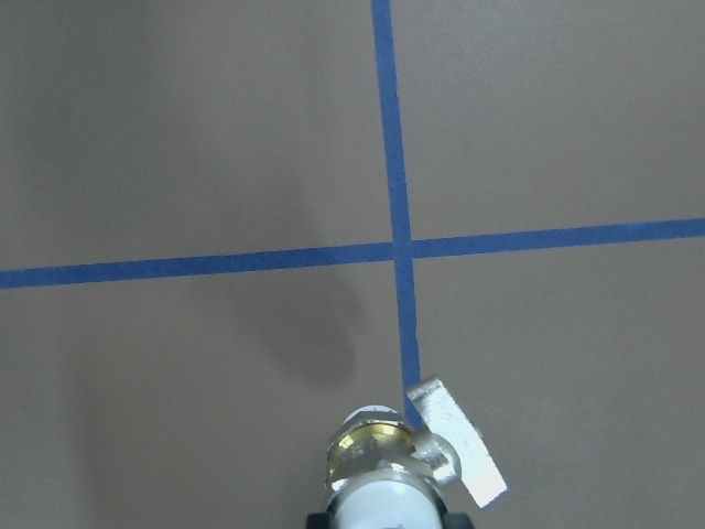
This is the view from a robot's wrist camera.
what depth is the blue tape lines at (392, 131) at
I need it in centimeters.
27.6
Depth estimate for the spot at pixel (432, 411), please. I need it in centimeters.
20.1
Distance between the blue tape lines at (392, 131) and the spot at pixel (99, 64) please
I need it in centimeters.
16.2
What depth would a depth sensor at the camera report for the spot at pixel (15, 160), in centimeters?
27.7
